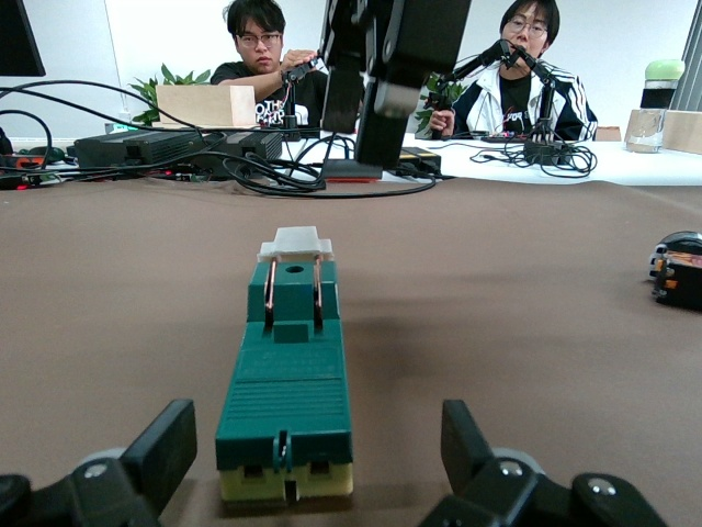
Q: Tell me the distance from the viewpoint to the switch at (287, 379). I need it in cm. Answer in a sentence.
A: The switch at (287, 379) has a depth from the camera of 15.7 cm.
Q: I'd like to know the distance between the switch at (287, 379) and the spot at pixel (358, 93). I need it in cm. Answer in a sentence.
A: As the crow flies, the switch at (287, 379) to the spot at pixel (358, 93) is 19.7 cm.
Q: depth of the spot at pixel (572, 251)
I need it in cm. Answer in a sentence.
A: From where the picture was taken, the spot at pixel (572, 251) is about 36.8 cm away.
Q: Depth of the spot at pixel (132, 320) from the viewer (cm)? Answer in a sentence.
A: Looking through the camera, the spot at pixel (132, 320) is about 25.6 cm away.
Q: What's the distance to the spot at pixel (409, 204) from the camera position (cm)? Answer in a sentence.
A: The distance between the camera and the spot at pixel (409, 204) comes out to 51.2 cm.
